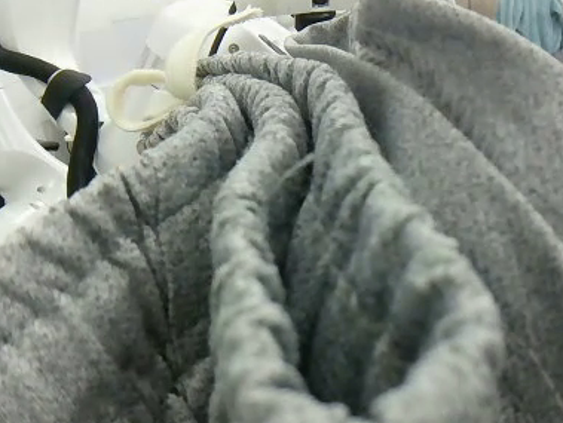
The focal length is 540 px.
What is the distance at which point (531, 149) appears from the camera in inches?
2.90

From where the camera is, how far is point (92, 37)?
2.425m

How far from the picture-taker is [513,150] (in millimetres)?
75

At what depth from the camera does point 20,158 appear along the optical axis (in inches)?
24.86

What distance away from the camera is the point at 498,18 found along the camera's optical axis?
3.361 m

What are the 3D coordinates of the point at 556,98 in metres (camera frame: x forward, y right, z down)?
(0.074, 0.041, -0.018)

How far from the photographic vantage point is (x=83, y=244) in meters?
0.075

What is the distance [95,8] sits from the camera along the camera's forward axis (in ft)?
7.859

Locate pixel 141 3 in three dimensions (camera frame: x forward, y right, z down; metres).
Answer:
(2.364, -0.667, -0.984)

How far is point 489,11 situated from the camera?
354.6cm

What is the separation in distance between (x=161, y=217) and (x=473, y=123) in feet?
0.162

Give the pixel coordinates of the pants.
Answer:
[346, 324]
